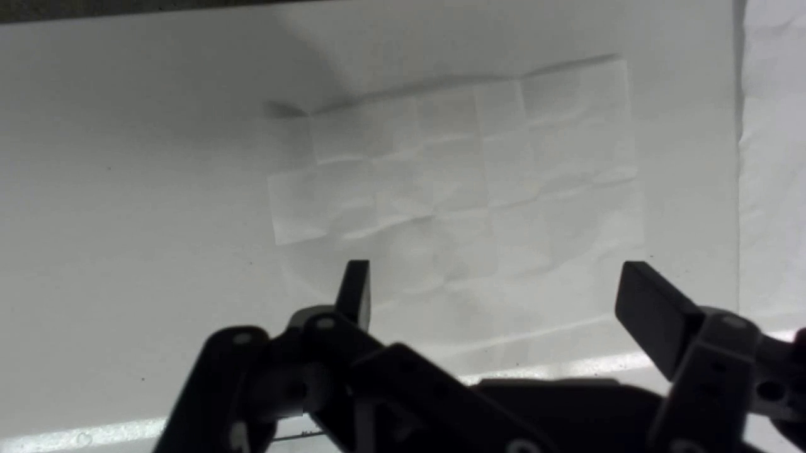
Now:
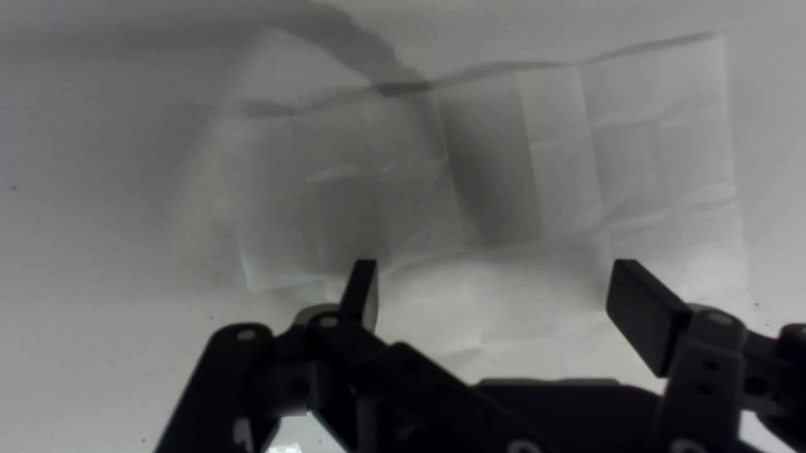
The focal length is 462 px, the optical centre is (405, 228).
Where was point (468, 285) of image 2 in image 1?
[436, 241]
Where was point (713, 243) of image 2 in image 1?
[619, 211]
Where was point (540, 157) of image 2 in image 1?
[490, 147]
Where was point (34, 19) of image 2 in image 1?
[121, 45]
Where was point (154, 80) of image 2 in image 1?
[207, 89]
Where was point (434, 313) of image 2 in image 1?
[412, 261]
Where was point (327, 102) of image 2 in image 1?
[333, 106]
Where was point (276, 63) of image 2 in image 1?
[295, 77]
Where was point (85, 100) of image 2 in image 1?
[157, 103]
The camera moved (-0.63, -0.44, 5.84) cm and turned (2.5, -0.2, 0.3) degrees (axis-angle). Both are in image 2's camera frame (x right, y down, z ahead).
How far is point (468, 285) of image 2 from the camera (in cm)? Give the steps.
In image 1: (436, 241)
Lens distortion: small
Without the rotation = (436, 241) rotated by (-2.5, 0.2, -0.3) degrees = (438, 261)
Parallax in x = 438 - 468 = -30 px
Pixels from centre = 438 - 405 = 33 px
Depth = (focal length × move right - pixels from centre × move ahead) / parallax = (462 × (-0.63) - 33 × 5.84) / (-30) = (-291.06 - 192.72) / (-30) = -483.78 / (-30) = 16.1 cm
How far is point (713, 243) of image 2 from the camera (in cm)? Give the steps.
In image 1: (619, 211)
Lens distortion: small
Without the rotation = (619, 211) rotated by (-2.5, 0.2, -0.3) degrees = (621, 230)
Parallax in x = 621 - 713 = -92 px
Pixels from centre = 621 - 405 = 216 px
Depth = (focal length × move right - pixels from centre × move ahead) / parallax = (462 × (-0.63) - 216 × 5.84) / (-92) = (-291.06 - 1261.44) / (-92) = -1552.5 / (-92) = 16.9 cm
